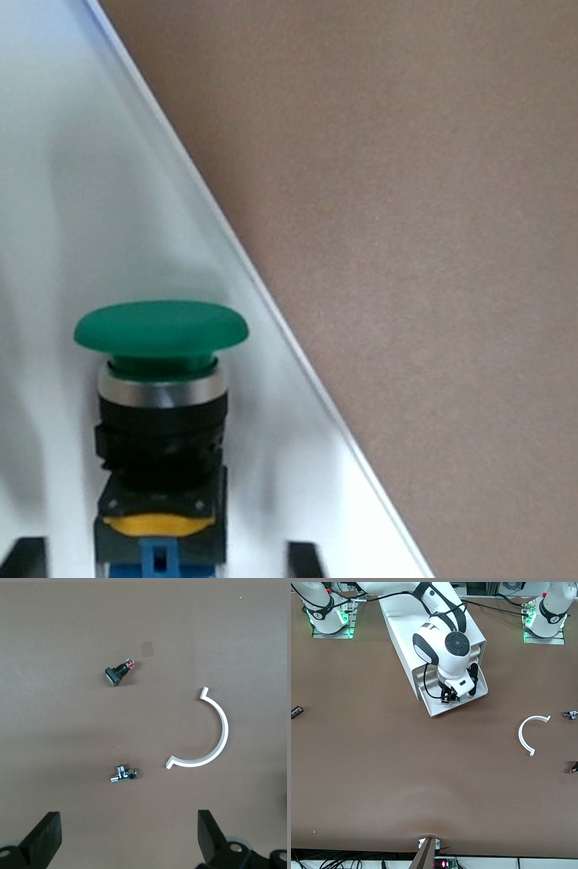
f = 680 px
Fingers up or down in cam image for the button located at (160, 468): Up.
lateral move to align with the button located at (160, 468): Left 0.2 centimetres.
